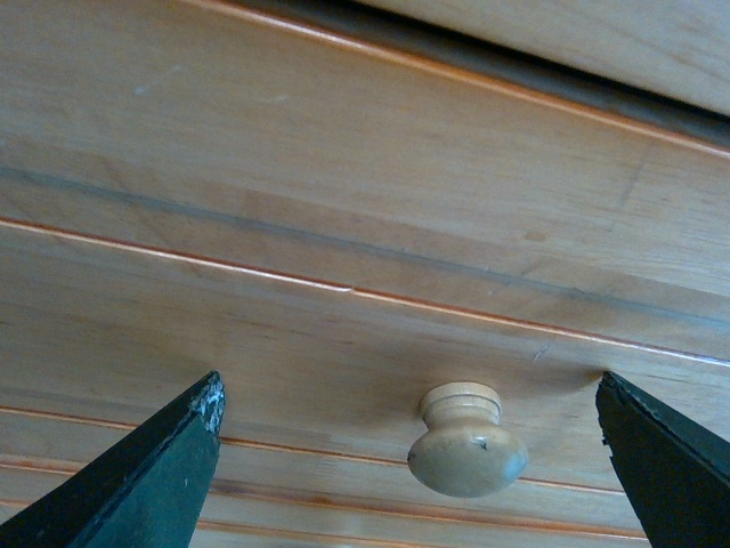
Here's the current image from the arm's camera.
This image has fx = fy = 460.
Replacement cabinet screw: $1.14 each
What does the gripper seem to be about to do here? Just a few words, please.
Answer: Grasping a drawer knob
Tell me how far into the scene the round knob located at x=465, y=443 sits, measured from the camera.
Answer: 0.090 meters
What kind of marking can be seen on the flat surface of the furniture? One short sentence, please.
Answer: It has a faint natural grain with a few light scratches.
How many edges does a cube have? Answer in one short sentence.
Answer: A cube has 12 edges.
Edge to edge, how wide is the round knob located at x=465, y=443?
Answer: 0.022 meters
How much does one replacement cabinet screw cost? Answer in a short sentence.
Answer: One replacement cabinet screw costs $1.14.
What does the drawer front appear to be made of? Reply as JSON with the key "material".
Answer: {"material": "wood"}
